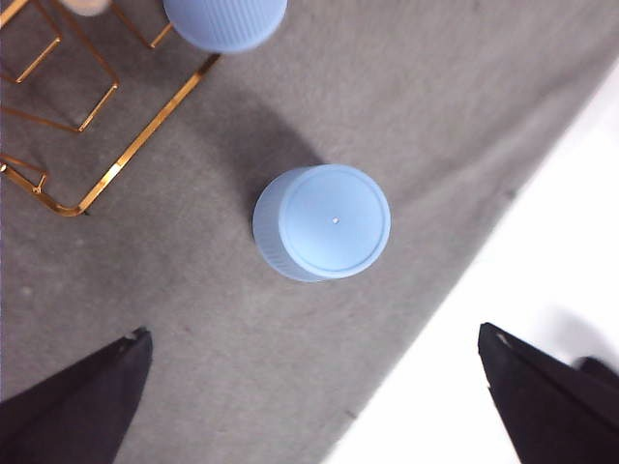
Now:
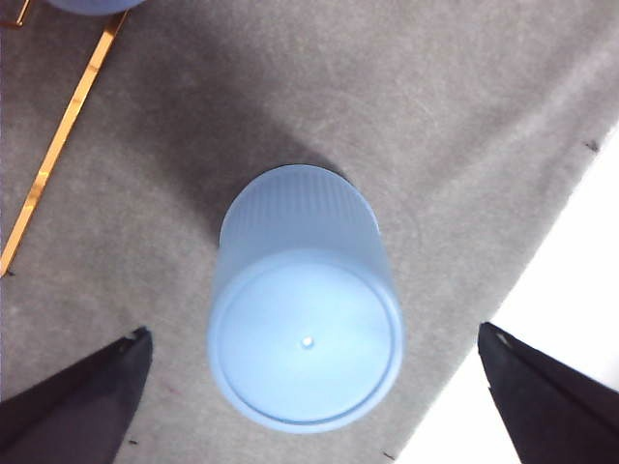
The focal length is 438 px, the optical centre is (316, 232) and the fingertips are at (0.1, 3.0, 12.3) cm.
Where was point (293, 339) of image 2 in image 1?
[328, 216]
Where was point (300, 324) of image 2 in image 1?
[333, 208]
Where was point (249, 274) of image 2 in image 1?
[306, 175]
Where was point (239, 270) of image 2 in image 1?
[300, 173]
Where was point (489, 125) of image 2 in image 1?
[444, 168]
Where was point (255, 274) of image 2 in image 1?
[310, 175]
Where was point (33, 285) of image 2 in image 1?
[101, 225]
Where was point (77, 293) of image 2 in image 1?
[134, 237]
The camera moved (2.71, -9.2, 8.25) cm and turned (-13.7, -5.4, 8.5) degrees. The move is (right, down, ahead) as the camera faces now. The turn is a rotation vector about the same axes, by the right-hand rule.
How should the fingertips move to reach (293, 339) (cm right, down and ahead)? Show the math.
Same point in image 1: (328, 216)
Lens distortion: small
Without the rotation = (328, 216) rotated by (13.7, 5.4, -8.5) degrees = (360, 103)
Shift in y = 103 − 339 = -236 px
Pixels from centre = 103 − 232 = -129 px
Depth = (focal length × move down − pixels from centre × move ahead) ÷ shift = (438 × (-9.2) − (-129) × 8.25) ÷ (-236) = (-4029.6 − (-1064.25)) ÷ (-236) = -2965.35 ÷ (-236) = 12.6 cm
Right of the camera = (x − centre x) × depth ÷ focal length = (293 − 316) × 12.6 ÷ 438 = -0.7 cm
Down from the camera = (y − centre y) × depth ÷ focal length = (339 − 232) × 12.6 ÷ 438 = 3.1 cm
From the fingertips = (right, down, depth) − fingertips = (-0.7, 3.1, 12.6) − (0.1, 3.0, 12.3) = (-0.8, 0.1, 0.3) cm
Is that point where the fingertips would close? yes
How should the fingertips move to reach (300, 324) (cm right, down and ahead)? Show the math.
Same point in image 1: (333, 208)
Lens distortion: small
Without the rotation = (333, 208) rotated by (13.7, 5.4, -8.5) degrees = (364, 94)
Shift in y = 94 − 324 = -230 px
Pixels from centre = 94 − 232 = -138 px
Depth = (focal length × move down − pixels from centre × move ahead) ÷ shift = (438 × (-9.2) − (-138) × 8.25) ÷ (-230) = (-4029.6 − (-1138.5)) ÷ (-230) = -2891.1 ÷ (-230) = 12.6 cm
Right of the camera = (x − centre x) × depth ÷ focal length = (300 − 316) × 12.6 ÷ 438 = -0.5 cm
Down from the camera = (y − centre y) × depth ÷ focal length = (324 − 232) × 12.6 ÷ 438 = 2.6 cm
From the fingertips = (right, down, depth) − fingertips = (-0.5, 2.6, 12.6) − (0.1, 3.0, 12.3) = (-0.6, -0.4, 0.3) cm
Is that point where the fingertips would close? yes
